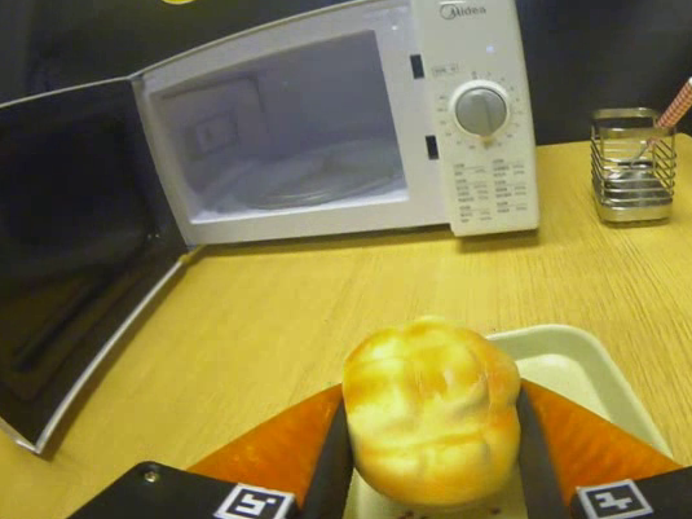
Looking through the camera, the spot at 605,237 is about 31 cm away.
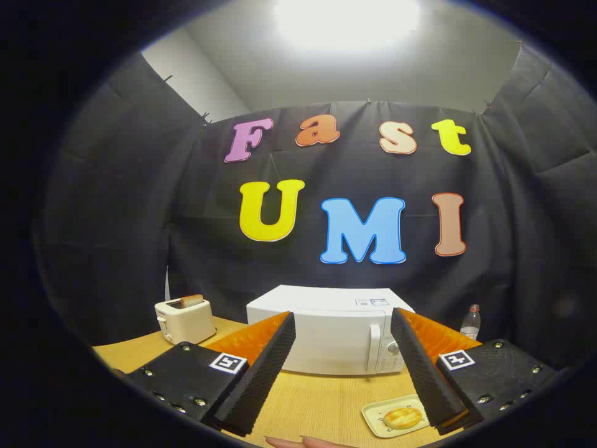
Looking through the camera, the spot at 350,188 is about 82 cm away.
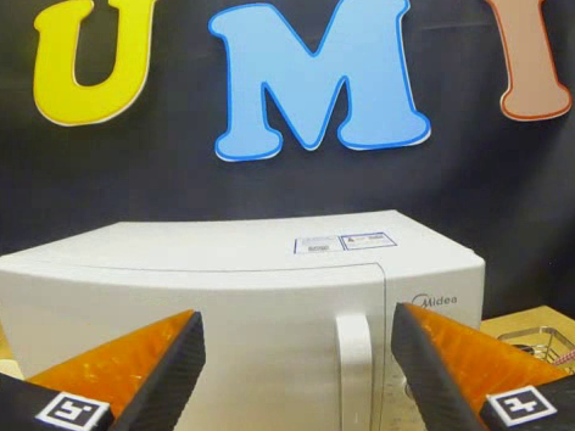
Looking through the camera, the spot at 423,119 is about 56 cm away.
